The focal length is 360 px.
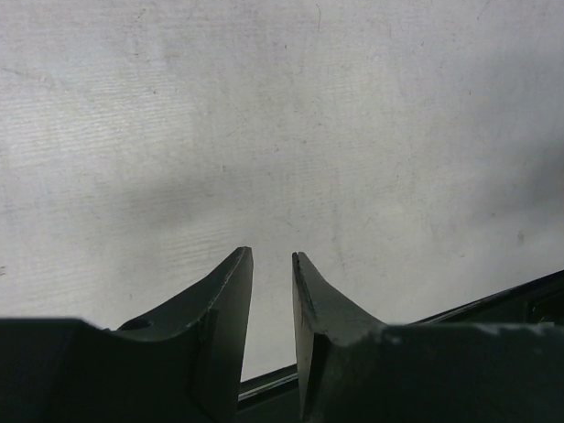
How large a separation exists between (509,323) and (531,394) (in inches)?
18.95

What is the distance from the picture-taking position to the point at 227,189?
0.916ft

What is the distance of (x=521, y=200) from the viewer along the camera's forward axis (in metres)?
0.396

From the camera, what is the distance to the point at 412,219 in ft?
1.134

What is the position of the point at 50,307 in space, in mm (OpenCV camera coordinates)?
(-161, 66, 247)

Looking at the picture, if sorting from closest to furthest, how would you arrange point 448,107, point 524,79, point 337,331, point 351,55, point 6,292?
point 337,331 → point 6,292 → point 351,55 → point 448,107 → point 524,79

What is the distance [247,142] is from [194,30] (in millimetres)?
86

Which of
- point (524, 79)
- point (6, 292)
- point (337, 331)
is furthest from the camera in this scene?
point (524, 79)

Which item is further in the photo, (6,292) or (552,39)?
(552,39)

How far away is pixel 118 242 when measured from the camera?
0.842ft

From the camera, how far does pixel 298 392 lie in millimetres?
328

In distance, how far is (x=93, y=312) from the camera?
25.7cm

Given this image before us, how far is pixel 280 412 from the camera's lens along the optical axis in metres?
0.325

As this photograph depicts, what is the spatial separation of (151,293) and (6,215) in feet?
0.350

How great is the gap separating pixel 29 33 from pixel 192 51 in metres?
0.099

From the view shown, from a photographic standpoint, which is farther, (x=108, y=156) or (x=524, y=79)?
(x=524, y=79)

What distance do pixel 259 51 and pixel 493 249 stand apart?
0.322 meters

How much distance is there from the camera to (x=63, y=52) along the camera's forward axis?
0.230 meters

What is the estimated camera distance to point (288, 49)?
0.920ft

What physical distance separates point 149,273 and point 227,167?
0.099 metres

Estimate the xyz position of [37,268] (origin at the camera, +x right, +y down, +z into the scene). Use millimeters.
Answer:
(-166, 39, 241)

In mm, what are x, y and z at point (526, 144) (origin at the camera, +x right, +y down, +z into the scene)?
(265, -73, 387)

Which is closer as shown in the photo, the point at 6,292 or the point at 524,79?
the point at 6,292
